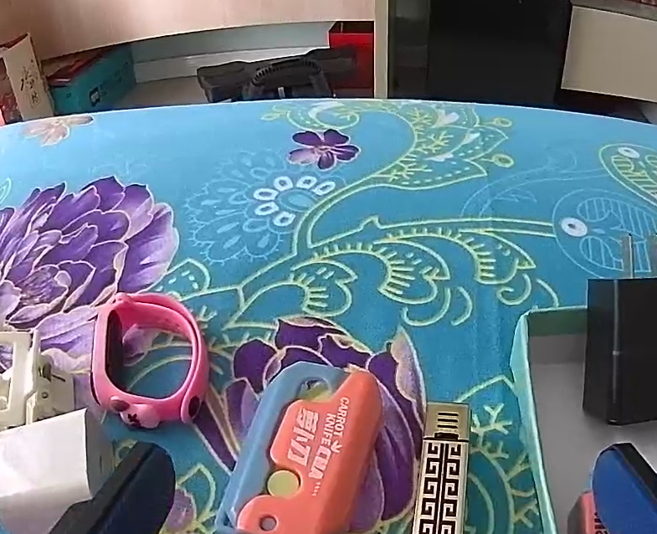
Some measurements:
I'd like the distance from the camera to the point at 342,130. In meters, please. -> about 0.330 m
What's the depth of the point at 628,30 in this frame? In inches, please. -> about 39.3 in
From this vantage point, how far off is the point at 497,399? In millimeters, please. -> about 186 mm
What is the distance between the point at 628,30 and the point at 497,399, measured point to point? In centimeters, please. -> about 122.3 cm
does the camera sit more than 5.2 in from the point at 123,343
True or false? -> true
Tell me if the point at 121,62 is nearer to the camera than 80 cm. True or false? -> false
